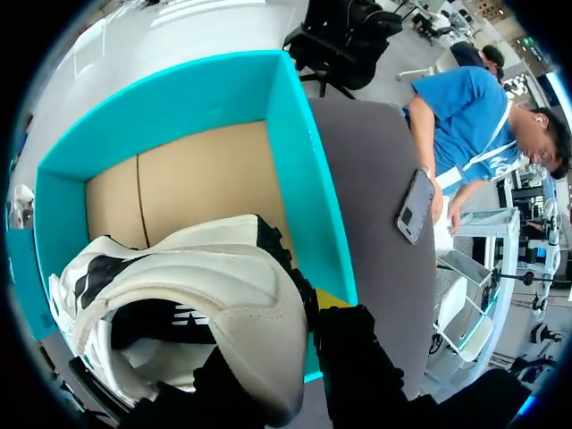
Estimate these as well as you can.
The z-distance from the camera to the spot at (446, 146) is 45.7 centimeters.
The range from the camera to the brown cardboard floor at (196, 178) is 22.5 centimeters.
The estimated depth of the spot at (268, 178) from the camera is 25.2 centimeters.
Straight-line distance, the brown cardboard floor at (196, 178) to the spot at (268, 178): 10.2 centimeters.
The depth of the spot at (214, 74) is 12.6 centimeters.
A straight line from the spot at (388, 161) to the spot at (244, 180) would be 26.2 centimeters long.
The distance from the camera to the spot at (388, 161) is 31.8 centimeters.
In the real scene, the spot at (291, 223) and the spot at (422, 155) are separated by 51.4 centimeters, point to point.
